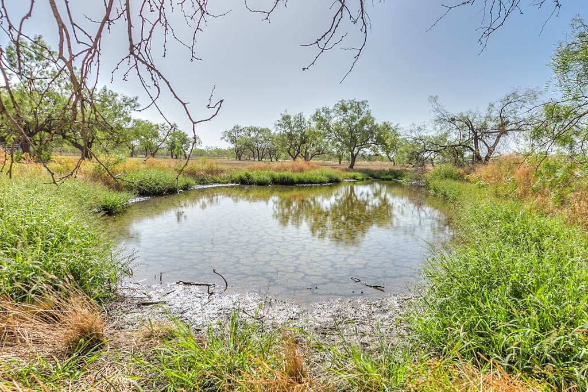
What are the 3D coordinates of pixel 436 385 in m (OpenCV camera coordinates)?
(0.98, 1.30, 1.91)

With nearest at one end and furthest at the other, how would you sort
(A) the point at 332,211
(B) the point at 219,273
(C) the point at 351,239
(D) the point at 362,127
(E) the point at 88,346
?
(E) the point at 88,346
(B) the point at 219,273
(C) the point at 351,239
(A) the point at 332,211
(D) the point at 362,127

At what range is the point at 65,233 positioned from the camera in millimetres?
4273

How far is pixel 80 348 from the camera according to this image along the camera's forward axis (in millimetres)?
2537

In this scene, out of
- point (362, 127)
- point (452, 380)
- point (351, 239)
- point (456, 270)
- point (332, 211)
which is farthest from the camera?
point (362, 127)

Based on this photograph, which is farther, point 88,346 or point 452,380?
point 88,346

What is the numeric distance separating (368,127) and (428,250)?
31.5m

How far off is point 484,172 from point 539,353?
1252 centimetres

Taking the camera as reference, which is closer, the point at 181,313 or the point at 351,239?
the point at 181,313

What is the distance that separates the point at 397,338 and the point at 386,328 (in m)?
0.35

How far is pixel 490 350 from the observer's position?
236cm

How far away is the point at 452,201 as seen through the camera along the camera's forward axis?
13.1 meters

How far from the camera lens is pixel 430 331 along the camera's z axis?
110 inches

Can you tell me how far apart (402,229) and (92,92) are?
898 cm

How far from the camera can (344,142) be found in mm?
35500

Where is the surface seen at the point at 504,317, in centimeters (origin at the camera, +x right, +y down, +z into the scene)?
(189, 109, 250)

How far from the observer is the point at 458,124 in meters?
20.8

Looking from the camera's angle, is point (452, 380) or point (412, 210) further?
point (412, 210)

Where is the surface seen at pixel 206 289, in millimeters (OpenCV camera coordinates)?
(-1426, 1529, 4547)

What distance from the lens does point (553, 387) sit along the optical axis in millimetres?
1725

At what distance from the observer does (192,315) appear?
3707 millimetres

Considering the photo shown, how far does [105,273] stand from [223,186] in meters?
16.7

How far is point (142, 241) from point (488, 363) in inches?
283
